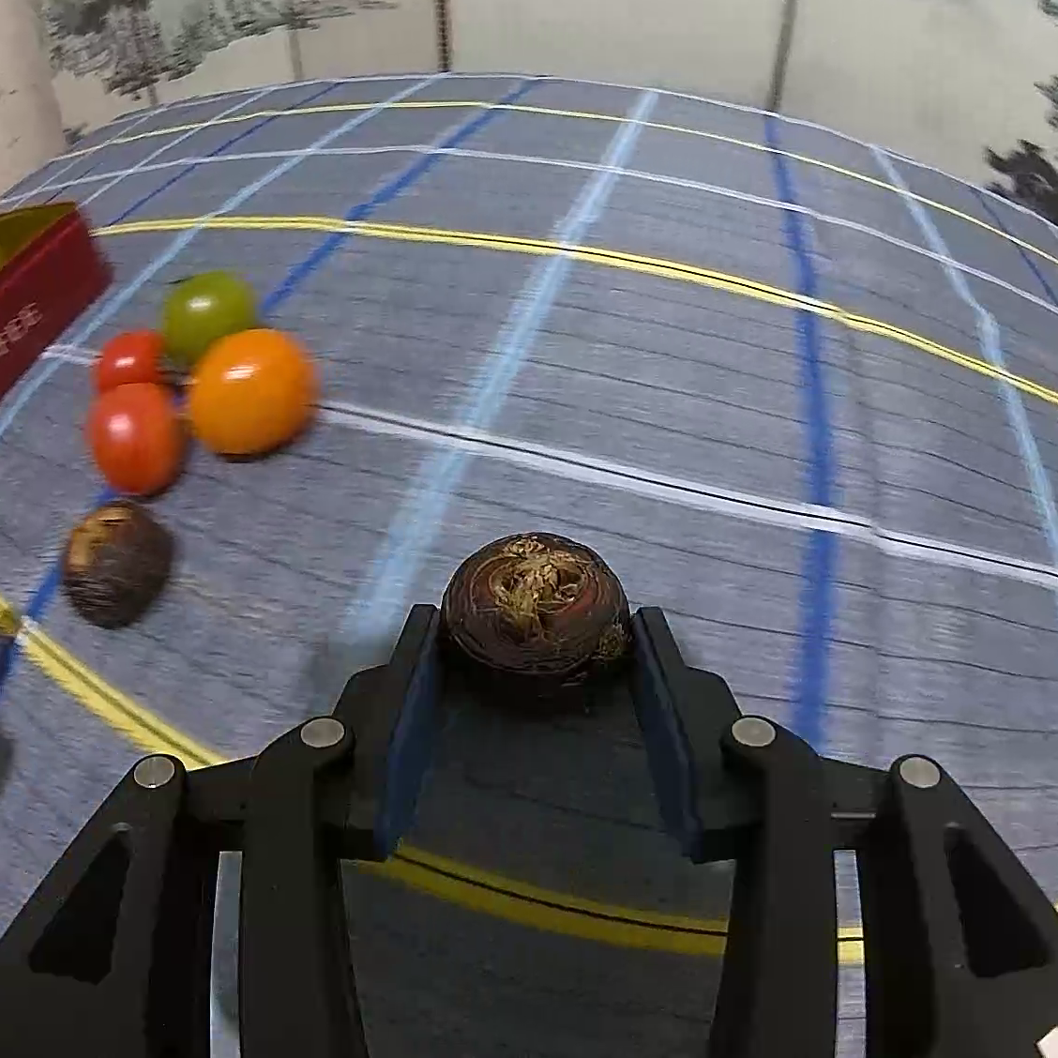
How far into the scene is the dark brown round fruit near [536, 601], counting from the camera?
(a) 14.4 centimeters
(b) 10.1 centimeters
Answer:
(b)
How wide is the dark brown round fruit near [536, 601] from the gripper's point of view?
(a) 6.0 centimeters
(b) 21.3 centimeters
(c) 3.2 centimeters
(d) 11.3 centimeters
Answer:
(c)
